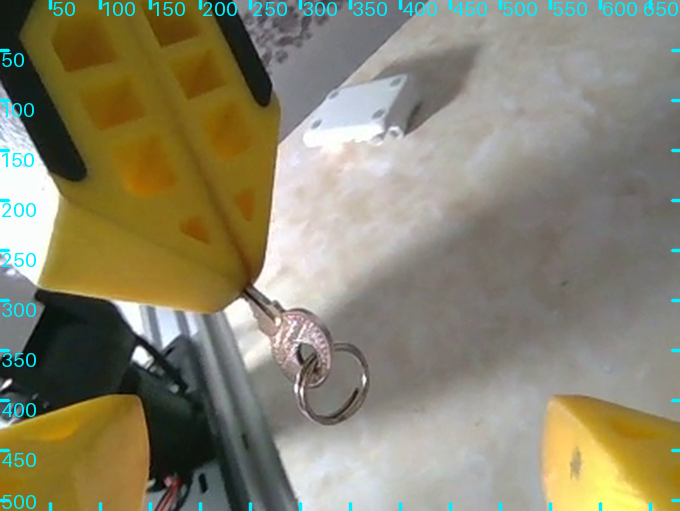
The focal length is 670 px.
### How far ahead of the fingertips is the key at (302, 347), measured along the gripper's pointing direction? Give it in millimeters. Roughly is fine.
29 mm

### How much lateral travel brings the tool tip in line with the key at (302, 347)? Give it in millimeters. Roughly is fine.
left: 9 mm

